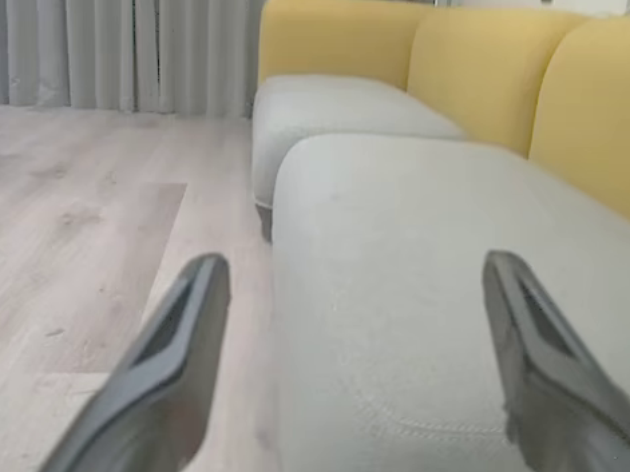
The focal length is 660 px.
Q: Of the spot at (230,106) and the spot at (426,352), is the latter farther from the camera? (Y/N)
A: N
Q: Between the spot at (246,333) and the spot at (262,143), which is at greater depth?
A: The spot at (262,143)
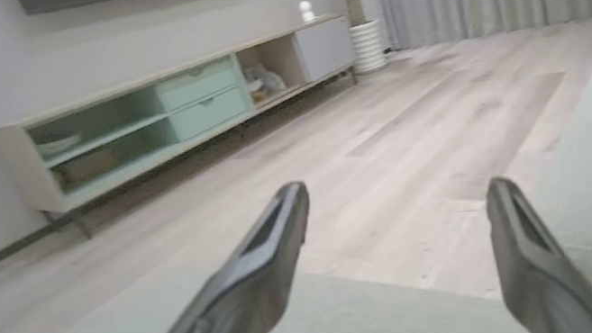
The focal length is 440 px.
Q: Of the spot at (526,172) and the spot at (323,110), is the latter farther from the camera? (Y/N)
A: Y
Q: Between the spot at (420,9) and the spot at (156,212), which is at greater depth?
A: The spot at (420,9)
